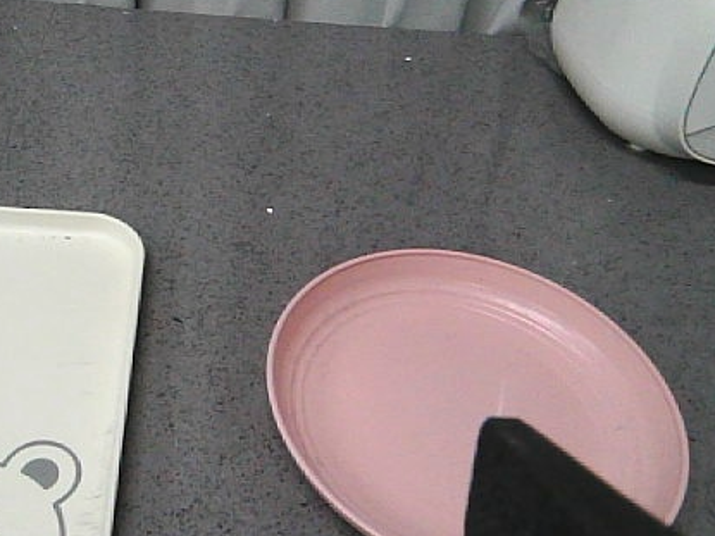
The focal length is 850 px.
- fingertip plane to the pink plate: 30.4 cm
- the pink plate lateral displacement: Right: 9.2 cm
